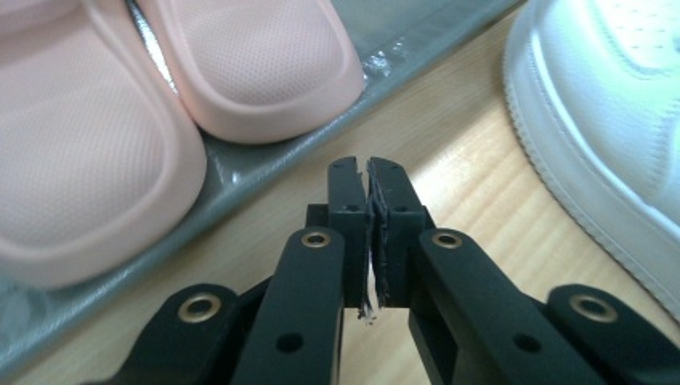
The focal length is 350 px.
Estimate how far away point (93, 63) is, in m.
0.152
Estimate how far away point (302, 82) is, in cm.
15.4
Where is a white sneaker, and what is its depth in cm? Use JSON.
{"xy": [594, 50], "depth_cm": 15.0}
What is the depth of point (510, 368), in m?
0.045
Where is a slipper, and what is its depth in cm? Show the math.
Pixel: (260, 56)
Edge pixels: (170, 72), (361, 72)
Size in pixels = 361 - 170 = 191 px
Physical size ~ 8.8 cm
Depth = focal length * physical size / size in pixels = 350 * 8.8 / 191 = 16.1 cm
